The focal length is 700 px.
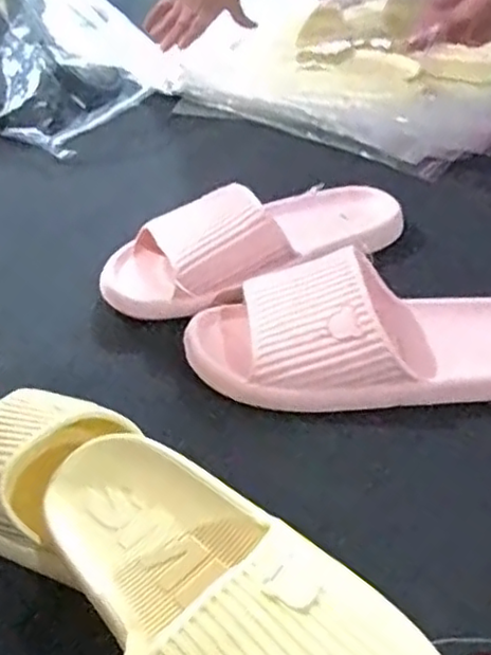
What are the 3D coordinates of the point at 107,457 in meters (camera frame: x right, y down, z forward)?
(-0.074, 0.070, 0.366)

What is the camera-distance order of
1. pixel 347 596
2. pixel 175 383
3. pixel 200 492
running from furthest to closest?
pixel 175 383 → pixel 200 492 → pixel 347 596

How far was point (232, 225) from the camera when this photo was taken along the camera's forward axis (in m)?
0.54

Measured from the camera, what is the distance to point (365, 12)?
910mm

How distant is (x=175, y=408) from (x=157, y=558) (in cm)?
17.2

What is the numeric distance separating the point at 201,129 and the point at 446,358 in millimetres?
446

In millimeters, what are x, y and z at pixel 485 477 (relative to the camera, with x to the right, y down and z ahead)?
(144, 92, 431)

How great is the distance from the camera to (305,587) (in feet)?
0.86

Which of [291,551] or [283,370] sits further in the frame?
[283,370]

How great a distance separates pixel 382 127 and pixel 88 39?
14.90 inches

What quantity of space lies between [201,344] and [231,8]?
62.6 centimetres

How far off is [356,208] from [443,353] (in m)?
0.19

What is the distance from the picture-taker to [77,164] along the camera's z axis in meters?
0.78

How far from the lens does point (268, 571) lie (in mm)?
261

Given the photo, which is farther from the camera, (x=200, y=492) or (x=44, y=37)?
(x=44, y=37)

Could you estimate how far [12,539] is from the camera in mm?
357

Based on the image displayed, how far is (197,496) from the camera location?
34.1 cm

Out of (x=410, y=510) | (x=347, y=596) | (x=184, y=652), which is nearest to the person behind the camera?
(x=184, y=652)

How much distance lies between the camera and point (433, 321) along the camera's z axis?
0.51 metres

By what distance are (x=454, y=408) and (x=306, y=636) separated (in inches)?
9.70

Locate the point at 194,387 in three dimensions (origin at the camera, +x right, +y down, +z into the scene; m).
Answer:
(-0.036, 0.043, 0.489)

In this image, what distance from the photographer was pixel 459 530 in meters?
0.42

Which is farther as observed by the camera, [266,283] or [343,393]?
[266,283]
